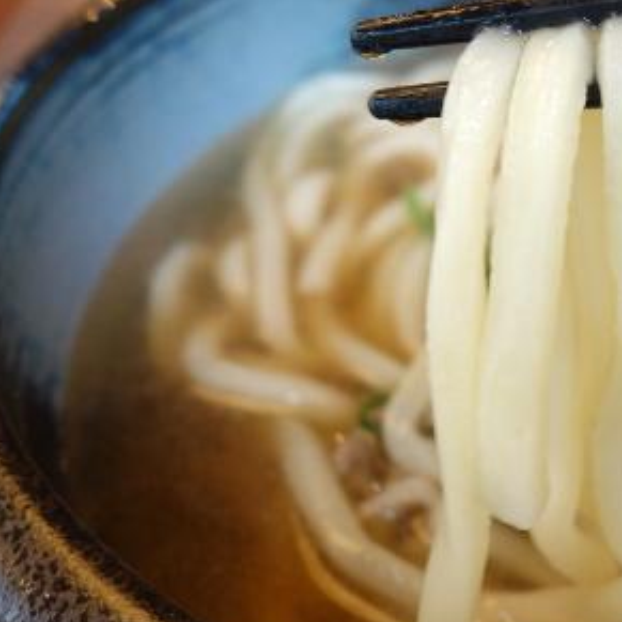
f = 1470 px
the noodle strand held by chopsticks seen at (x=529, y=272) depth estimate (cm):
19
